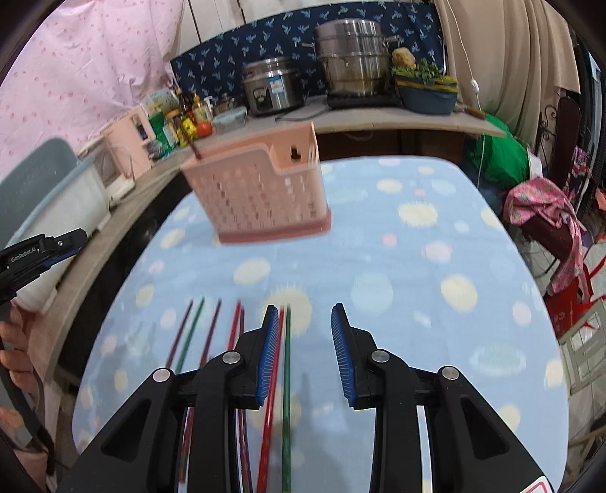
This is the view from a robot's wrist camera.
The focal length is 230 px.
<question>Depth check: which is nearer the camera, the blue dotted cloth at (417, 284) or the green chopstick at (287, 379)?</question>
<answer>The green chopstick</answer>
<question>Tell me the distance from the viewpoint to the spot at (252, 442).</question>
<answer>6 inches</answer>
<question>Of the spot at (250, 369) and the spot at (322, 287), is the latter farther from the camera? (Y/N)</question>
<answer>Y</answer>
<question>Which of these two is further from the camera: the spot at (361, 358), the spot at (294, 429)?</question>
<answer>The spot at (294, 429)</answer>
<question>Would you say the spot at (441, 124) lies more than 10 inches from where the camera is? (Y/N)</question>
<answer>Y</answer>
